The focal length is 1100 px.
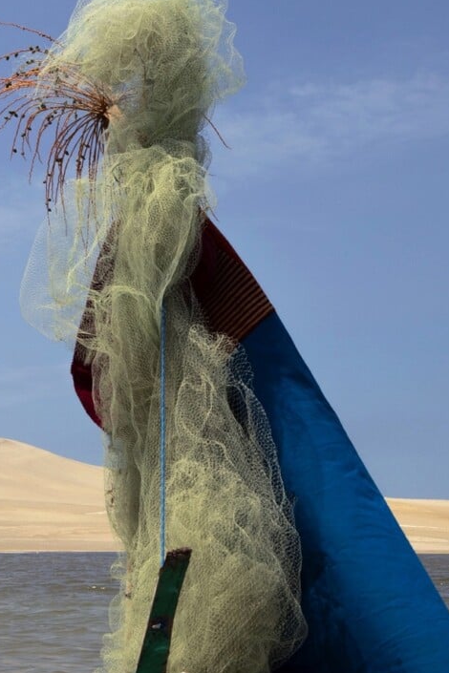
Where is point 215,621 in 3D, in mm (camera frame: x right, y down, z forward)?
(-28, 883, 3356)

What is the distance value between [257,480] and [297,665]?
67cm

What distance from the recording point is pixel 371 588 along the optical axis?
3549mm

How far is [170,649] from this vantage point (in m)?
3.42

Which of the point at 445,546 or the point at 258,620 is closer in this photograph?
the point at 258,620

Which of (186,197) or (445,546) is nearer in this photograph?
(186,197)

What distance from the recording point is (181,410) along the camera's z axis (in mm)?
3617

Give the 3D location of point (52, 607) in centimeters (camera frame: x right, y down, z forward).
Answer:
(-170, 267, 1066)

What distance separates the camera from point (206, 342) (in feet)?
12.1

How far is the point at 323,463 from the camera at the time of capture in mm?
3692

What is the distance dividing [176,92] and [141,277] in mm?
686

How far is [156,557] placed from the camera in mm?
3589

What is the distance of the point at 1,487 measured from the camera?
4193cm

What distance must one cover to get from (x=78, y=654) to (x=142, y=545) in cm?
387

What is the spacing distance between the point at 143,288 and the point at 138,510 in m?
0.81

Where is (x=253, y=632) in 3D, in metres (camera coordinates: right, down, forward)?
(0.09, 0.93, 3.40)

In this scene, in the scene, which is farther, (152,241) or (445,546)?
(445,546)

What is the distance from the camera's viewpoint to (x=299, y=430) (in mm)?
3729

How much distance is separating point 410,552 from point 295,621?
47 centimetres

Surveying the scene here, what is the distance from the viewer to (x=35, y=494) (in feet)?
135

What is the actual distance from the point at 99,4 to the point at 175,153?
60cm
